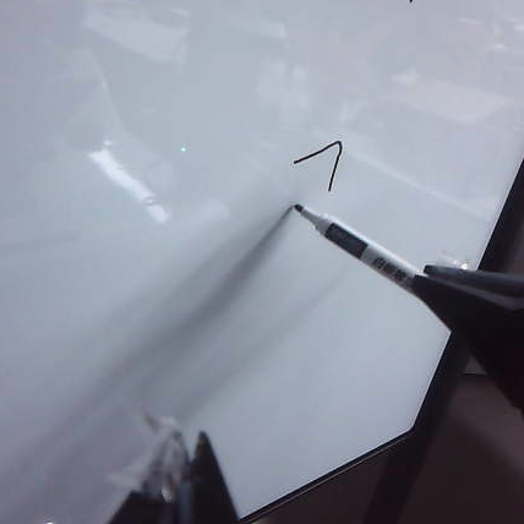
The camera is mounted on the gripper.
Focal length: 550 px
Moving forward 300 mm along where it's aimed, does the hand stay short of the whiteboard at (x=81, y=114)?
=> No
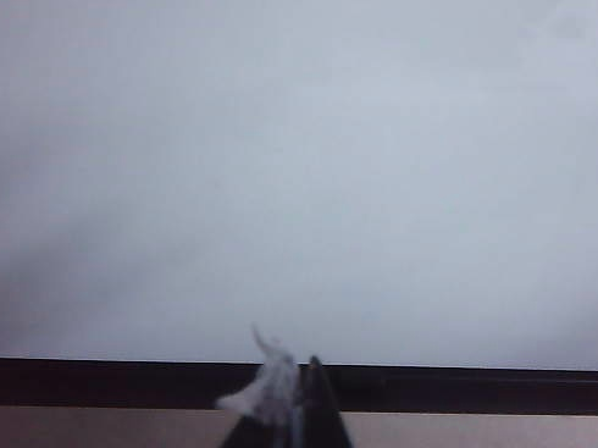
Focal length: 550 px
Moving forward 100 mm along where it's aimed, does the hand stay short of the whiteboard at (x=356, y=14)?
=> Yes
